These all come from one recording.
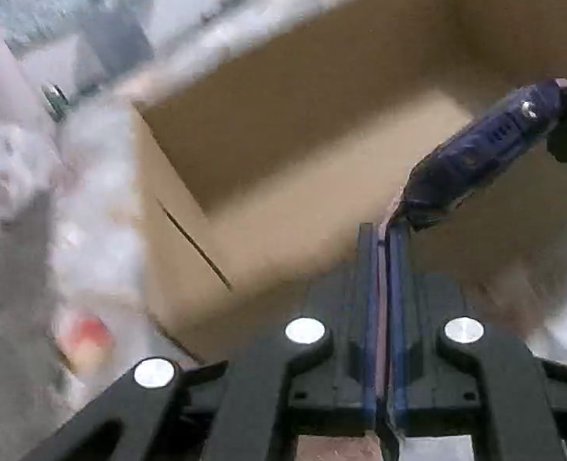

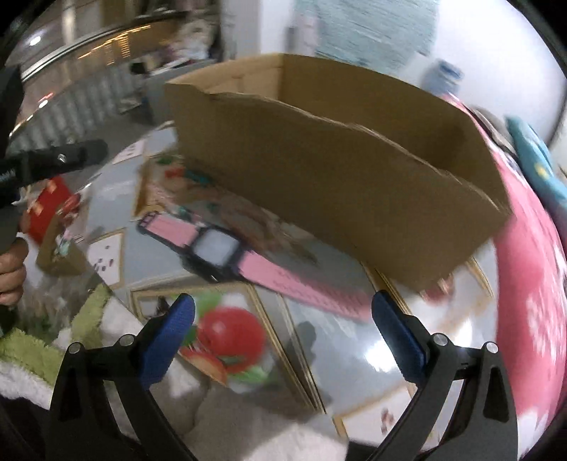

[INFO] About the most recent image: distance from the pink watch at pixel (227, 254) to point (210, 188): 8.1 centimeters
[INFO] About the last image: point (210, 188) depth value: 21.0 centimeters
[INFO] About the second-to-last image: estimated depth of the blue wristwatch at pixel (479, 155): 10.1 centimeters
